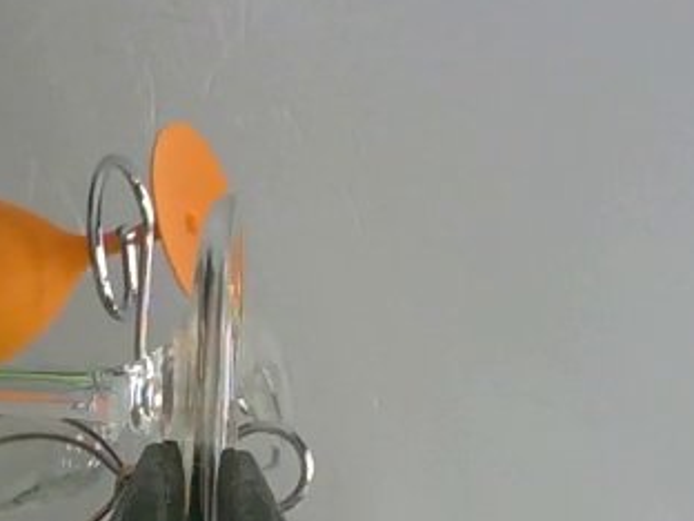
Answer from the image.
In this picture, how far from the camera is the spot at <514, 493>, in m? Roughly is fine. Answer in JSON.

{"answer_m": 0.76}

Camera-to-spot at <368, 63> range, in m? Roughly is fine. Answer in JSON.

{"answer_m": 0.72}

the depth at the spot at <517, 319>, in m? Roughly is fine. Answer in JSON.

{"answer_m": 0.74}

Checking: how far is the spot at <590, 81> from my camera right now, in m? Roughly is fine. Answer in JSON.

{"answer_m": 0.71}

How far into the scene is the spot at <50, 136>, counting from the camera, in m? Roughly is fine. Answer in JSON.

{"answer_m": 0.73}

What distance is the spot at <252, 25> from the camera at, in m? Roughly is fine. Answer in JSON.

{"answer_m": 0.72}

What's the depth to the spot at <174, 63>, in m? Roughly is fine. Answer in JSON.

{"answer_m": 0.72}

